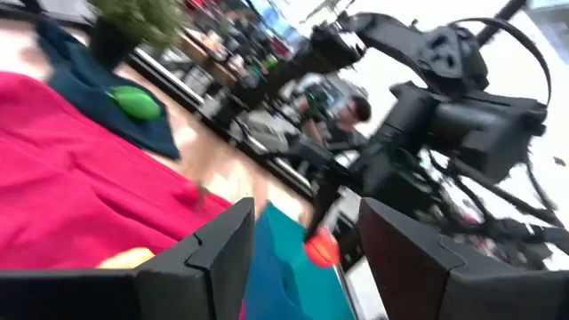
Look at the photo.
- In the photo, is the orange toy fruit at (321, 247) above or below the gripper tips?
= below
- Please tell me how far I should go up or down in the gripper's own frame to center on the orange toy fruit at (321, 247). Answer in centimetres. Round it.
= down 14
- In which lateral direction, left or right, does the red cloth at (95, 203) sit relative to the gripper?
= left
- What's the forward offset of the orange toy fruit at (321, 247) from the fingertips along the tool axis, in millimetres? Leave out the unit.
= 171
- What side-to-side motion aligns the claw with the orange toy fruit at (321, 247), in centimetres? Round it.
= right 3
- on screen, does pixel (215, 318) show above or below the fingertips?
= below
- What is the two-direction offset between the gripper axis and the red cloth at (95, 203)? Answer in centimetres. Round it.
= left 19 / down 7
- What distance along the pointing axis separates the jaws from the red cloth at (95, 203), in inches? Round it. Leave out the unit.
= 6
